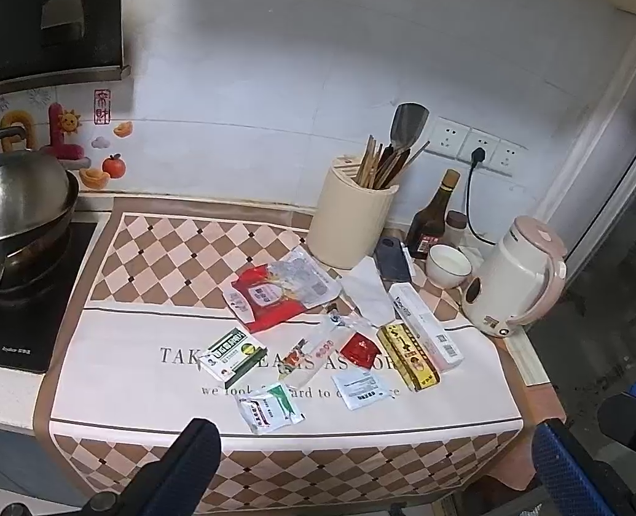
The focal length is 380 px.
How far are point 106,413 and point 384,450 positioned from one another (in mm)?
431

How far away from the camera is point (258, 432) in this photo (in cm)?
49.2

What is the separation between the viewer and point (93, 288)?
0.627 metres

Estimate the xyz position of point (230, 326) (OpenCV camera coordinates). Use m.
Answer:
(-0.153, 0.115, 0.631)

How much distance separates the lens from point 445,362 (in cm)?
62.8

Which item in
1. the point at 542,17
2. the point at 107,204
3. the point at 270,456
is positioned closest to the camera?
the point at 270,456

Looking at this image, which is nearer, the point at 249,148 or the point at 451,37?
the point at 451,37

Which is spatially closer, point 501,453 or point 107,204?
point 501,453

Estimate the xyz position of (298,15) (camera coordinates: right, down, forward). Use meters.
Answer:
(-0.054, -0.458, 0.601)

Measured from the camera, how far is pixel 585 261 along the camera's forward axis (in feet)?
2.390

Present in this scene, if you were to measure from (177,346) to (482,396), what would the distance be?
1.789ft

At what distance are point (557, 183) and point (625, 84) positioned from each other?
31.3 centimetres

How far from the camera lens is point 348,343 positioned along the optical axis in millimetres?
653

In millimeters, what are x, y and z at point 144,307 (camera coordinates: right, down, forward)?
(-315, 78, 623)

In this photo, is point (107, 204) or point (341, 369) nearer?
point (341, 369)

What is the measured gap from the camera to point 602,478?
0.192 feet

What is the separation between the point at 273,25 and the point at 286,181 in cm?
35.9

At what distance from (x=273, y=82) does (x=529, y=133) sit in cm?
60.2

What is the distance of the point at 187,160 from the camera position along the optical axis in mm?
786

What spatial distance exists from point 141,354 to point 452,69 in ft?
2.595

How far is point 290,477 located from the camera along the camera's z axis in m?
0.530

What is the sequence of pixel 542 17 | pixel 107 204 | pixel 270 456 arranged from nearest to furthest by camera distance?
pixel 270 456
pixel 542 17
pixel 107 204

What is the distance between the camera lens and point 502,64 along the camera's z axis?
2.187 feet
